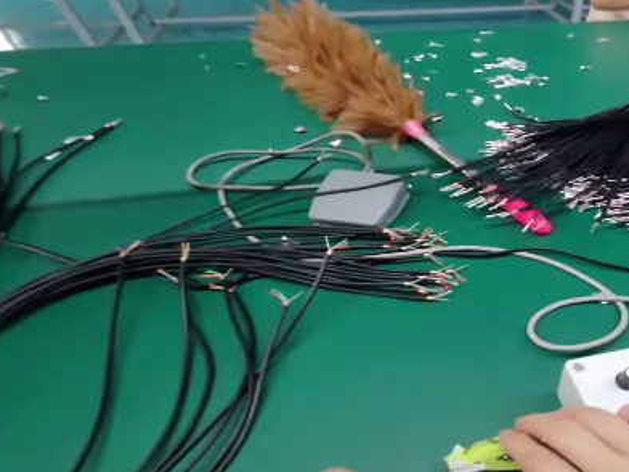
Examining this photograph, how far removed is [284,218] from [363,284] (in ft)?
0.448

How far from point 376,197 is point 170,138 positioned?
325 mm

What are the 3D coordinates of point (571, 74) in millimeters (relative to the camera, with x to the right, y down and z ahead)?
(396, -351, 729)

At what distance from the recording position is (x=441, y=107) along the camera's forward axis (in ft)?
2.280

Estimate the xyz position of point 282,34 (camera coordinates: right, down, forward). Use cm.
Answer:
(-3.9, -39.4, 81.0)

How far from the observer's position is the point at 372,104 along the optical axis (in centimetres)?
63.4

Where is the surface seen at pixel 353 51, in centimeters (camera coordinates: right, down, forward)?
(5.2, -32.7, 69.9)

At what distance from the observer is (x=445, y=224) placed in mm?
480

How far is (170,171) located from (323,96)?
22.7 centimetres

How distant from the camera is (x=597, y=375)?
26.4 centimetres

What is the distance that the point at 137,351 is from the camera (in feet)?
1.450

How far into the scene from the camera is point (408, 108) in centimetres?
61.8

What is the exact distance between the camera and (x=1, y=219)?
2.097 ft

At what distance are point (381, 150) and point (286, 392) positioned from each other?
0.357 m

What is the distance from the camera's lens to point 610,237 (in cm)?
41.3

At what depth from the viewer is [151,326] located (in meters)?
0.456

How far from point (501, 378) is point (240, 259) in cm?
26.3
